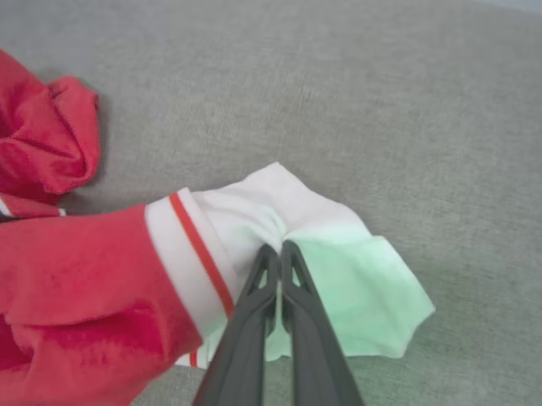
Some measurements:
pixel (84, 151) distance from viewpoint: 16.5 centimeters.
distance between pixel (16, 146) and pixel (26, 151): 0.6 centimeters.
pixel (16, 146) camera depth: 14.9 centimeters.
